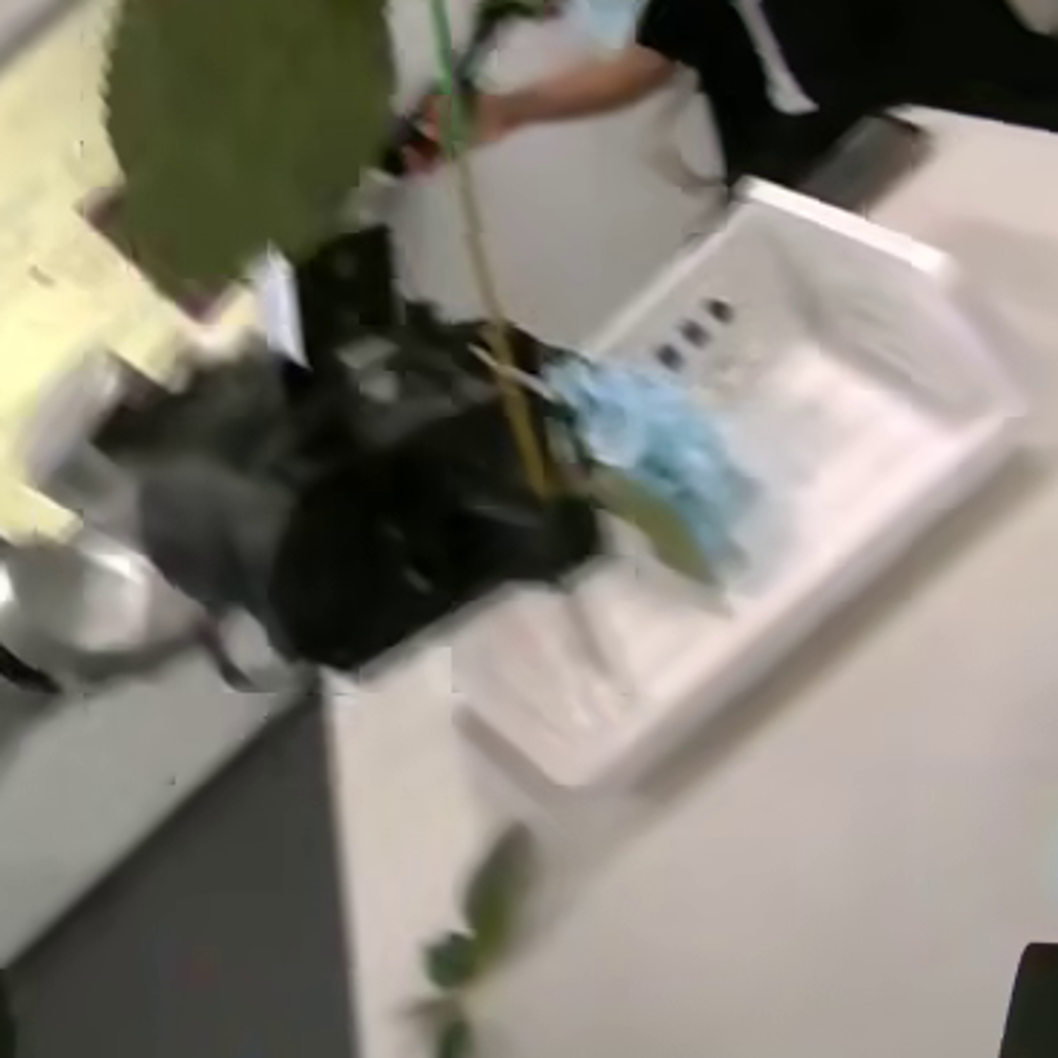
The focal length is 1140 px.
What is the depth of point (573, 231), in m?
2.387
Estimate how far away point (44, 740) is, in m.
2.523
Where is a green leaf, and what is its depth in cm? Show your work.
Pixel: (498, 892)
Opposite edges: (477, 957), (518, 825)
Size in pixels = √((518 - 477)² + (957 - 825)²) = 138 px
True size ≈ 8.3 cm
Depth = focal length · true size / size in pixels = 1140 · 8.3 / 138 = 68.6 cm
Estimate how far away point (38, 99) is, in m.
1.798
